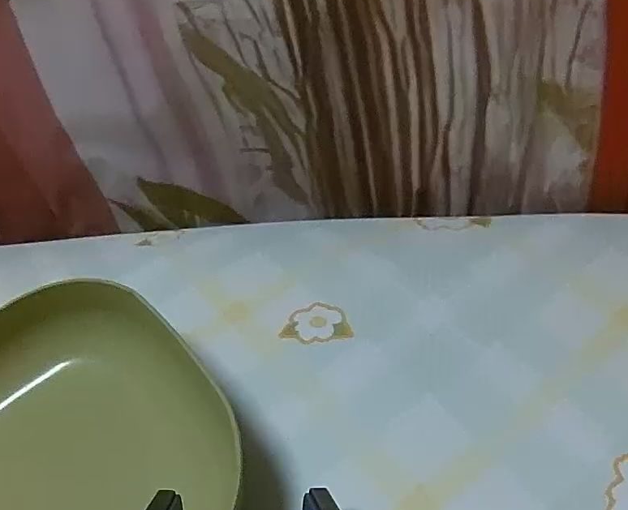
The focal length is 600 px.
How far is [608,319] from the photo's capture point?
0.677 ft

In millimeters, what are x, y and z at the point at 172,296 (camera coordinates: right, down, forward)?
(-60, 17, 254)

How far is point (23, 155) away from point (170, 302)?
184mm

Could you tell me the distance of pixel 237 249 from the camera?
0.274 metres

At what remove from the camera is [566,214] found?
259mm

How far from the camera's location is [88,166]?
1.159 ft

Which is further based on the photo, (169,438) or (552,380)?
(552,380)

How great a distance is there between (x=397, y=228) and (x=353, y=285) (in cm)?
4.4

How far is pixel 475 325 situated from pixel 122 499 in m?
0.135

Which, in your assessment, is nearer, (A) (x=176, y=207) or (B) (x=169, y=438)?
(B) (x=169, y=438)

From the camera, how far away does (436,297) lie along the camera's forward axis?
0.229m

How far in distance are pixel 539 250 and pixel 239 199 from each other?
177 mm

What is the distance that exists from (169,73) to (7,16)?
96mm

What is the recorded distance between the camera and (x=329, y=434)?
192 mm

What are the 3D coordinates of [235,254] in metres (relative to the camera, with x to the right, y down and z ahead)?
(-0.035, -0.001, 0.270)

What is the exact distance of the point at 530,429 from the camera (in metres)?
0.180

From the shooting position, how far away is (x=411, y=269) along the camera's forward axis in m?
0.243

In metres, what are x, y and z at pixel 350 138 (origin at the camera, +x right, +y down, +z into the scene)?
(0.019, -0.060, 0.305)

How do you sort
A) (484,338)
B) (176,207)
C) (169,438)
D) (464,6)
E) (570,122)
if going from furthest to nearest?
(176,207) > (570,122) > (464,6) > (484,338) > (169,438)

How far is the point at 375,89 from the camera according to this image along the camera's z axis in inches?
11.04

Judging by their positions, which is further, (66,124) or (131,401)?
(66,124)

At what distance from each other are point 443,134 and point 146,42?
0.492ft

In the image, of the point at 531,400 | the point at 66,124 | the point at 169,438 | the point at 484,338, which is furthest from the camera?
the point at 66,124
